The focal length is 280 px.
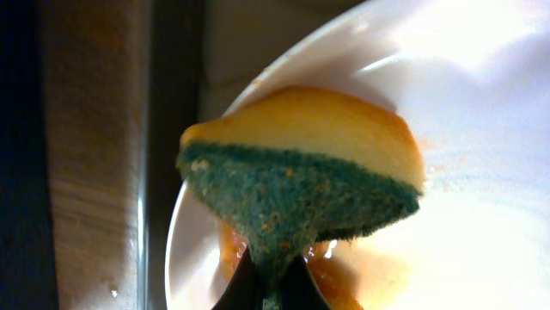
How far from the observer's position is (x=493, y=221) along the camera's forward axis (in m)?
0.081

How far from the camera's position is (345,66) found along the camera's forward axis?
0.077 metres

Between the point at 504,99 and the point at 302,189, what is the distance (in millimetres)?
59

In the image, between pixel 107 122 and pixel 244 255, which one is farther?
pixel 107 122

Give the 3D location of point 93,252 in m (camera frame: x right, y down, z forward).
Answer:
(-0.083, 0.044, 0.126)

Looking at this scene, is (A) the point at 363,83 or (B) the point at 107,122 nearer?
(A) the point at 363,83

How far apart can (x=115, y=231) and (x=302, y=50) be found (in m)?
0.107

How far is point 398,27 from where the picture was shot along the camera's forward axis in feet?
0.231

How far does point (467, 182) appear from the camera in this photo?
0.081m

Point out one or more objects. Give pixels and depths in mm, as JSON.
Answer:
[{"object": "sponge", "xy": [302, 190], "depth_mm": 65}]

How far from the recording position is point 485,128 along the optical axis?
7.6 centimetres

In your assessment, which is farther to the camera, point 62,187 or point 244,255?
point 62,187

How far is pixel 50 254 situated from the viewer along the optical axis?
130 millimetres

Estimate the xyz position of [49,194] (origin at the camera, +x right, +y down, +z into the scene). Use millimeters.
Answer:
(-100, 17, 122)

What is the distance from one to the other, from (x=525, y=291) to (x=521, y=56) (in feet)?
0.233

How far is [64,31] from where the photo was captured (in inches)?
3.88

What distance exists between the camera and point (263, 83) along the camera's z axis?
77 millimetres
